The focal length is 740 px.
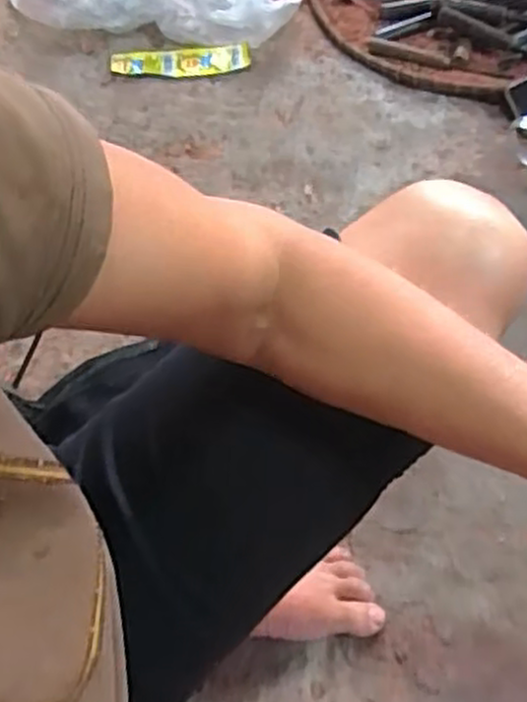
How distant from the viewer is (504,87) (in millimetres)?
869

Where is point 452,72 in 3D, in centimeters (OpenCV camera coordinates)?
(24.1, -35.4, 89.0)

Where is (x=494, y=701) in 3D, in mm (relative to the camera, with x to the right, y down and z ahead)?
(182, 270, 581)

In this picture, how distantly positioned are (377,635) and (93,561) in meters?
0.422

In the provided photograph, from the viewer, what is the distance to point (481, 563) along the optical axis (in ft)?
2.078

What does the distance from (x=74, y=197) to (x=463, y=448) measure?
0.210 metres

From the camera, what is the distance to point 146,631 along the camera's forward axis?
439 mm

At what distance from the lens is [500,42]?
2.949ft

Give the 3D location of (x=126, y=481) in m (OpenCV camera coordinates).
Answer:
(-0.075, 0.072, 0.443)

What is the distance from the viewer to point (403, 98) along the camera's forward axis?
2.976 ft

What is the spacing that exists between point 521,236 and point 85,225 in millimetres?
260

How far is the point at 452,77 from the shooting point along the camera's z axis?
0.887 m

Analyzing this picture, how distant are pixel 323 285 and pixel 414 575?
15.58 inches

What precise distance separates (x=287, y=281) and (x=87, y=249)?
0.112 metres

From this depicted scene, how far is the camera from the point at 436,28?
3.047 feet

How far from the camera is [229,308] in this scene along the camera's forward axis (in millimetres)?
320

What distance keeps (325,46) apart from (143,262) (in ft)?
2.590

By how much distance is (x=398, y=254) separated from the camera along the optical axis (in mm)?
397
